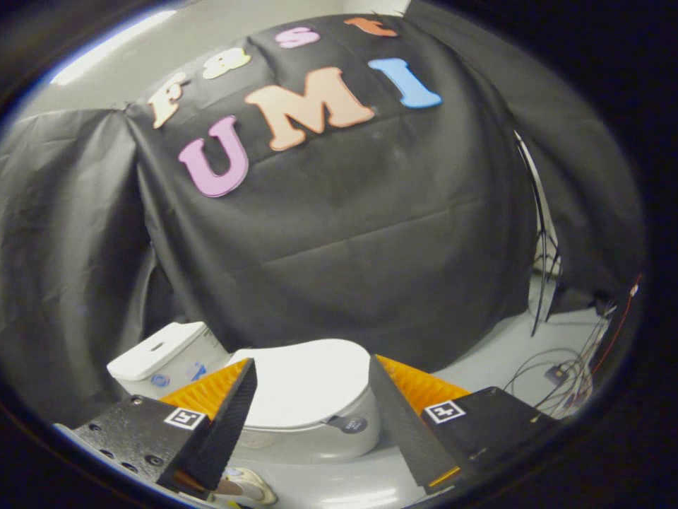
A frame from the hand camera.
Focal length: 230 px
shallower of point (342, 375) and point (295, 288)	point (342, 375)
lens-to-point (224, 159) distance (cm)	66
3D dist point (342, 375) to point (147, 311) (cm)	69
